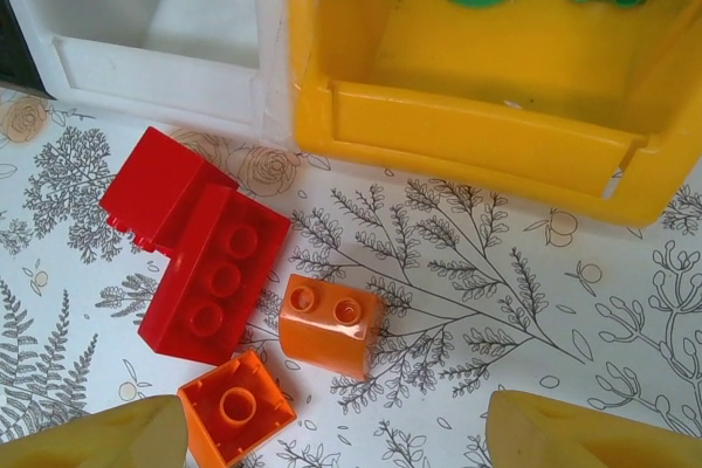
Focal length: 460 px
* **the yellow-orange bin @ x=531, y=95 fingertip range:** 0.15 m.
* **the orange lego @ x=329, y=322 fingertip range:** 0.06 m.
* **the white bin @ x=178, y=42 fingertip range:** 0.20 m.
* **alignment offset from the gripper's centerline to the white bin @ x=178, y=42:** Left: 0.08 m / up: 0.07 m.
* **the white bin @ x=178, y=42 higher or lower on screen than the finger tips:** Higher.
